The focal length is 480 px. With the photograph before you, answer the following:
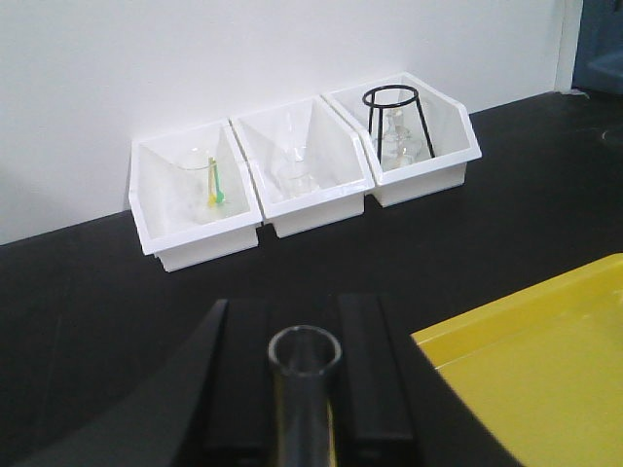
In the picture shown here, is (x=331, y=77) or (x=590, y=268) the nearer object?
(x=590, y=268)

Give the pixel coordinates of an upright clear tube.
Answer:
(305, 352)

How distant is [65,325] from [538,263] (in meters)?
0.576

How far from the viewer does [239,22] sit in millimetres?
716

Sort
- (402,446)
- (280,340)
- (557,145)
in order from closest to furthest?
(402,446)
(280,340)
(557,145)

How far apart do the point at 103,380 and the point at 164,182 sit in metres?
0.335

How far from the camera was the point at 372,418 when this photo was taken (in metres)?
0.080

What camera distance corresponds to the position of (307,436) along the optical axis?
0.091m

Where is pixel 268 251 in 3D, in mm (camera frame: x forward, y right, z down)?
(657, -45, 51)

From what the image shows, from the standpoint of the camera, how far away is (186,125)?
772 mm

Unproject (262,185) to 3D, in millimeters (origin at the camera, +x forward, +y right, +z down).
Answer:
(626, -50, -38)

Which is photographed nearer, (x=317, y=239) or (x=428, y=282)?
(x=428, y=282)

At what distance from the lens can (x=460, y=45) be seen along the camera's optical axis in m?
0.836

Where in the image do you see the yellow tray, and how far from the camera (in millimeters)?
(545, 380), 432 millimeters

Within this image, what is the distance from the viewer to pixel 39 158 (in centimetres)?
73.3

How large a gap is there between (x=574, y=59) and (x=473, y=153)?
405 millimetres

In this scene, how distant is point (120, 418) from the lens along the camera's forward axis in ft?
0.234

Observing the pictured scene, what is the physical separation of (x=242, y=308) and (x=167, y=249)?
20.50 inches

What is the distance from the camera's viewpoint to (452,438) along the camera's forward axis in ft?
0.232
